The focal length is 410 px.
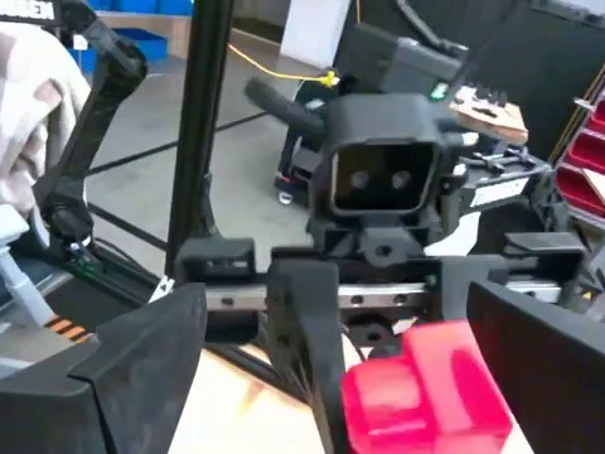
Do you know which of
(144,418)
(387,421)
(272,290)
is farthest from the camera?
(272,290)

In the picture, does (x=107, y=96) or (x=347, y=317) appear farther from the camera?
(x=107, y=96)

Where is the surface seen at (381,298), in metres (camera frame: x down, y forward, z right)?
(0.033, 0.187, 0.036)

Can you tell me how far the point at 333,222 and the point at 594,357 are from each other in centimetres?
13.3

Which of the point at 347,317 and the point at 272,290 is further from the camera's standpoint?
the point at 347,317

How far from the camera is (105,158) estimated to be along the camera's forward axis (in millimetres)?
2676

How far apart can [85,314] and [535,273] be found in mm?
1738

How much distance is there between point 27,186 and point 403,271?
1.043 m

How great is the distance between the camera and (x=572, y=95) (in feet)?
11.979

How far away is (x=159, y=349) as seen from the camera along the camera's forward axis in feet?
0.256

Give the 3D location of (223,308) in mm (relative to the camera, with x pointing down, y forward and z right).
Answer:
(39, 194, -38)

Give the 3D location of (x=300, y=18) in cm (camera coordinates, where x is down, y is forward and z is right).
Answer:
(-248.8, 482.2, -2.3)

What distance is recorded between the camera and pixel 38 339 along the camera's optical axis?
145.0 cm

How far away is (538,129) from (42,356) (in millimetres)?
4195

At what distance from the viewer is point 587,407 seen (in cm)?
6.7

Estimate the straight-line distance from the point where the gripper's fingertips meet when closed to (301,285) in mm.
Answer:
55

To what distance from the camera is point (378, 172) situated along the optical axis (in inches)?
7.05

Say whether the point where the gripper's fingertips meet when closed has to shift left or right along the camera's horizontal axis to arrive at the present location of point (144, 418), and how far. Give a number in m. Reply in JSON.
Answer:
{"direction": "left", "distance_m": 0.039}

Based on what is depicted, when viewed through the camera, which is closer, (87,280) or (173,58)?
(87,280)

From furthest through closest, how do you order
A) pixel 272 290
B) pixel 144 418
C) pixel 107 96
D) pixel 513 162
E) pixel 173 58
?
pixel 173 58, pixel 107 96, pixel 513 162, pixel 272 290, pixel 144 418

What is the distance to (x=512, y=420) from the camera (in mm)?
98

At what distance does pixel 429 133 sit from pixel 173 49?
476.2cm

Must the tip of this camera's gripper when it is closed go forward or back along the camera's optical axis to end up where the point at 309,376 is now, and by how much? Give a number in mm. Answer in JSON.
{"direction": "forward", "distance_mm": 40}

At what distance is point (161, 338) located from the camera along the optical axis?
0.259 feet

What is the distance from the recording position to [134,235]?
85.36 inches

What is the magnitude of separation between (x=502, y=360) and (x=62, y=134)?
1085 mm

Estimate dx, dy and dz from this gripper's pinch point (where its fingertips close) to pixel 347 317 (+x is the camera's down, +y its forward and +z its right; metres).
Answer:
(0.026, 0.091, 0.012)
